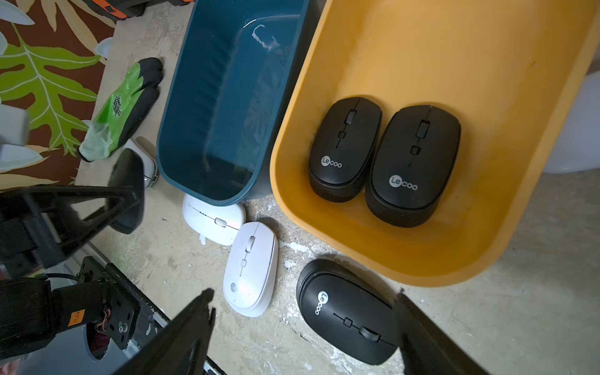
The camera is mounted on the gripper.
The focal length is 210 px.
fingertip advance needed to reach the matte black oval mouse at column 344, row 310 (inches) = 2.3
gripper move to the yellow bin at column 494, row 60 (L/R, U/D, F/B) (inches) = 6.3 to the right, then 3.8 up, then 5.3 forward
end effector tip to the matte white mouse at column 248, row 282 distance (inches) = 5.8
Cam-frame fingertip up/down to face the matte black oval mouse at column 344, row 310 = down
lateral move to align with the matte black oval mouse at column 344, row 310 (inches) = 1.6 to the right
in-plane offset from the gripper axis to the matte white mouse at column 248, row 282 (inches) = 2.1 to the left, then 3.9 down
